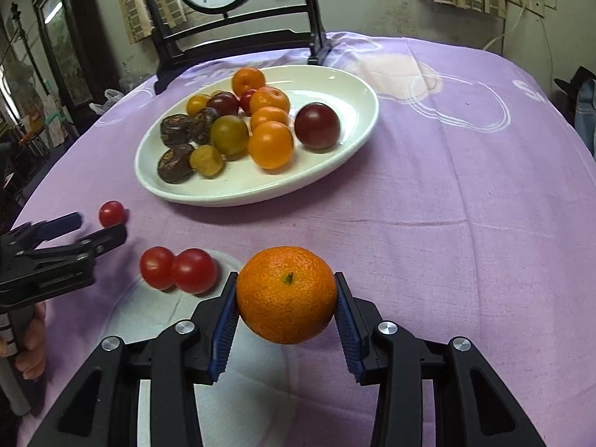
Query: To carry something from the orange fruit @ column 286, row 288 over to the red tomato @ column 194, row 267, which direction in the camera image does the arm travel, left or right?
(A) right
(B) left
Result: (B)
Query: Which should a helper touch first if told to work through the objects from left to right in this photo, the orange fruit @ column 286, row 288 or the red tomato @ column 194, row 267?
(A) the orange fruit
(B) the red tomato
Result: (B)
